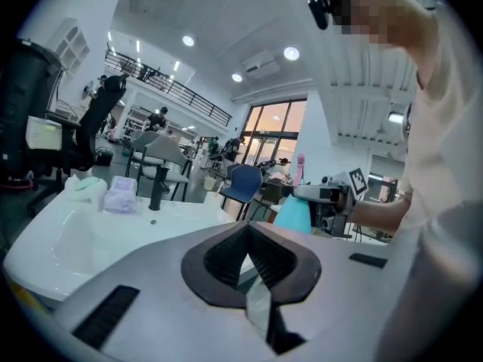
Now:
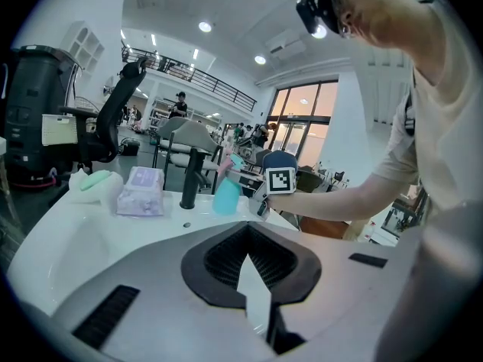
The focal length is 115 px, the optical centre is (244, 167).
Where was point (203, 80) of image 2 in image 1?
[181, 93]
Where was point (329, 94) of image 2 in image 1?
[297, 111]
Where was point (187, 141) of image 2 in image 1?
[159, 155]
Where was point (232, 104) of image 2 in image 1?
[208, 118]
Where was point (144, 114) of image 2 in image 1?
[119, 122]
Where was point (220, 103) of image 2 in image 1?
[196, 116]
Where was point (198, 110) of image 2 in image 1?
[174, 122]
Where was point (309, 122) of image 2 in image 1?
[280, 137]
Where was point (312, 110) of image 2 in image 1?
[283, 126]
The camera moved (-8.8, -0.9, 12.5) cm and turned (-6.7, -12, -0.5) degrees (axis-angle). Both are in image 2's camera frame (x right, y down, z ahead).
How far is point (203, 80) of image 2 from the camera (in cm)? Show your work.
Match in image 1: (181, 93)
Lens distortion: too large to triangulate
Estimated depth: about 453.1 cm
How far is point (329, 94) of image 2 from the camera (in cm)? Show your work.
Match in image 1: (297, 111)
Lens distortion: too large to triangulate
Estimated depth: about 334.4 cm
